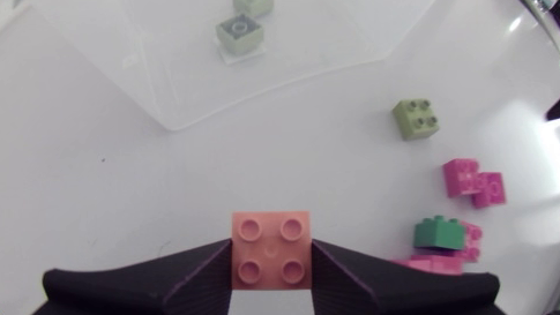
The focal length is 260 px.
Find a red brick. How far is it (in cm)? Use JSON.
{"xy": [271, 250], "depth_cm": 9.7}
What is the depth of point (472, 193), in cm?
17.6
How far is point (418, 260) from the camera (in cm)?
14.9
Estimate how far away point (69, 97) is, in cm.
20.8
